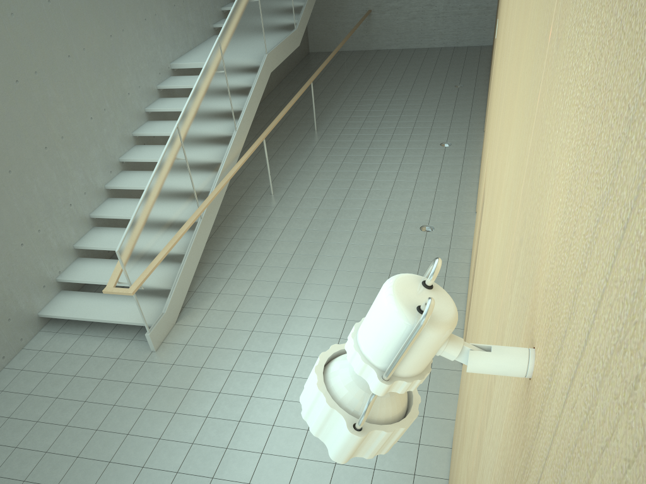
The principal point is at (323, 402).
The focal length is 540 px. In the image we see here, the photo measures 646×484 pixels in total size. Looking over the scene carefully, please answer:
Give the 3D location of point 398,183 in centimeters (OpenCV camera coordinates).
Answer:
(114, -332, 811)

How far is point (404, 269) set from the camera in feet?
21.0

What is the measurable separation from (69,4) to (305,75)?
25.8ft

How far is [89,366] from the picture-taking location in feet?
18.4

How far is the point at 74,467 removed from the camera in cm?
463

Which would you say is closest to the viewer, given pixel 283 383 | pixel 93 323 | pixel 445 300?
pixel 445 300

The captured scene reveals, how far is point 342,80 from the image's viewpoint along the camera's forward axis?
12.2 meters

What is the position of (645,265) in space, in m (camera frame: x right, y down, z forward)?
(0.12, -0.05, 0.21)

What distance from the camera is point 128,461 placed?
4627mm

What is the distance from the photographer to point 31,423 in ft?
16.6

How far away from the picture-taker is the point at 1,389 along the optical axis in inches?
215

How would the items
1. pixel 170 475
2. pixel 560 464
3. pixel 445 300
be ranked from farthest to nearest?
pixel 170 475 → pixel 445 300 → pixel 560 464

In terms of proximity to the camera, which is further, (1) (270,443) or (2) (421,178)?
(2) (421,178)

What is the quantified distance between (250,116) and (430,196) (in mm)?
2739

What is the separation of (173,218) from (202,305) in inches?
39.2

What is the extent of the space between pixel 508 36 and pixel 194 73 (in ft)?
27.2

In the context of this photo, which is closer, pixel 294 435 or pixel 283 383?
pixel 294 435

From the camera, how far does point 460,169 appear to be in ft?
27.1

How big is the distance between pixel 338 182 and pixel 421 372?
8521 millimetres

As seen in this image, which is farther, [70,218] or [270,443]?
[70,218]

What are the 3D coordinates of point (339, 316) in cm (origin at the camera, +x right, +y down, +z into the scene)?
(18, -94, 586)

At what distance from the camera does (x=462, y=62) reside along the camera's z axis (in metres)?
12.4

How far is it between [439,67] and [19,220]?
10548 mm
